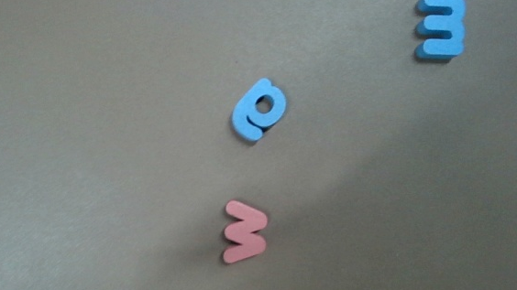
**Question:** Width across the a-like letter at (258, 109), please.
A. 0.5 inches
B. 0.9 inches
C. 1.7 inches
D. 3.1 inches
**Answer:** B

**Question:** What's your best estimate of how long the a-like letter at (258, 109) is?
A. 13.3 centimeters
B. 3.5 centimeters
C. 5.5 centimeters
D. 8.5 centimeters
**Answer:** B

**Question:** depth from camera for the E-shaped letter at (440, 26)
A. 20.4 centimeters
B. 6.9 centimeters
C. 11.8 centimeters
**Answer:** A

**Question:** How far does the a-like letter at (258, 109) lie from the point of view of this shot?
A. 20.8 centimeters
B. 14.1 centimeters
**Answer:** A

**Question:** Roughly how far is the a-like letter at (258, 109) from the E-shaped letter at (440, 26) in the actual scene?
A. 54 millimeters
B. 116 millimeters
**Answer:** B

